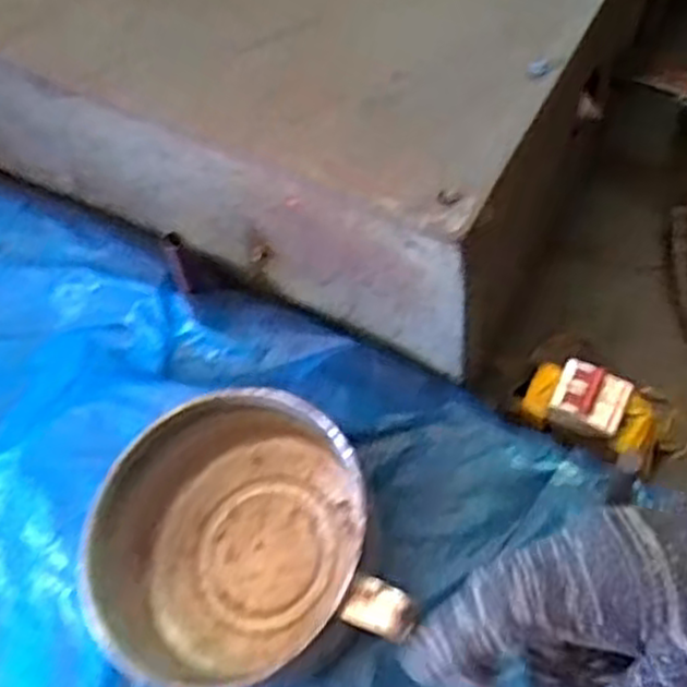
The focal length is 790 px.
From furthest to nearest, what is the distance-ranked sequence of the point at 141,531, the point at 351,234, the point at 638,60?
the point at 638,60
the point at 141,531
the point at 351,234

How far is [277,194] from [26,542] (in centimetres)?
25.8

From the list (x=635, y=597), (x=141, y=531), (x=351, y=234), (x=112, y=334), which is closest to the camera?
(x=635, y=597)

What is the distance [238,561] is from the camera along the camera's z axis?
0.49 meters

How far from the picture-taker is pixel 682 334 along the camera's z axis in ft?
1.92

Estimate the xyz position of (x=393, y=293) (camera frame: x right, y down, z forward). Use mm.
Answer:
(32, -32, 485)

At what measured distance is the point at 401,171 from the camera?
0.42 metres

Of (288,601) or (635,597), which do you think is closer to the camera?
(635,597)

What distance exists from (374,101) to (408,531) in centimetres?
25.3

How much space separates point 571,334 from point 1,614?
0.40m

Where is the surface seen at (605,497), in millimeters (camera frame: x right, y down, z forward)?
(153, 87, 468)

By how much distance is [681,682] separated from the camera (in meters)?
0.29

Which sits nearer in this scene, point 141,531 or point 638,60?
point 141,531

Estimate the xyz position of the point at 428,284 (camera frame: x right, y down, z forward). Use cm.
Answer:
(4.9, -3.5, 45.1)

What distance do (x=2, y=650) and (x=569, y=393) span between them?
0.36 m

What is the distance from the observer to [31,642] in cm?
50.9

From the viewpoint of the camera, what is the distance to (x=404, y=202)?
0.41 meters

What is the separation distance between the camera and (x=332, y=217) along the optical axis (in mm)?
443

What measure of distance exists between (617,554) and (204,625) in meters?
0.26

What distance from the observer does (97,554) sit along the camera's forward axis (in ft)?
1.43

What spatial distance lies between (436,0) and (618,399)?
0.28 metres

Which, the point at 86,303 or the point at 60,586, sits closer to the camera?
the point at 60,586

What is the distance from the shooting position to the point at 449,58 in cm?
44.6
